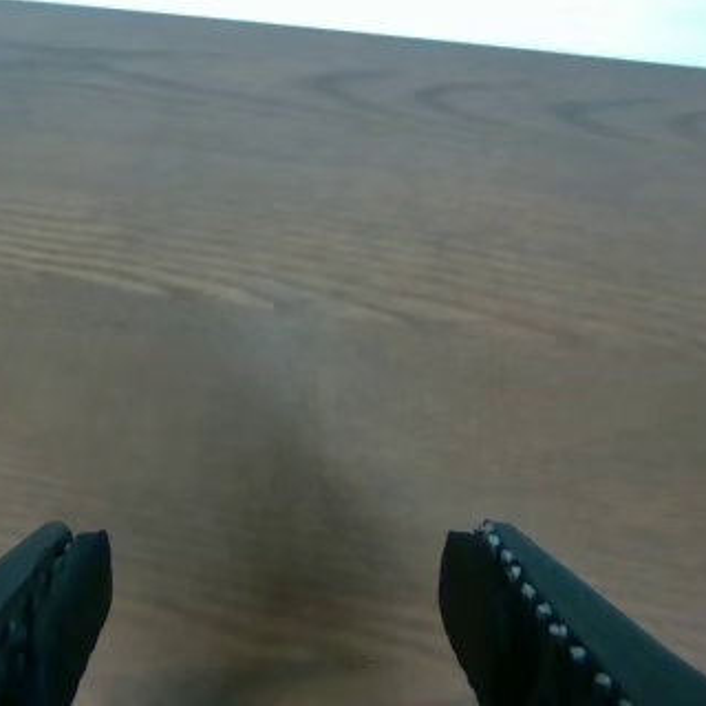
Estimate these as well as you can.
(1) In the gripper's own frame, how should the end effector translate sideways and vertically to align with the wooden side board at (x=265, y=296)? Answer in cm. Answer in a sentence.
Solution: You'd move 0.8 centimetres left and 10.5 centimetres down.
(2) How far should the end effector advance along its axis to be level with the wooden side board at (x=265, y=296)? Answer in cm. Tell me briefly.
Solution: Around 30.9 centimetres forward.
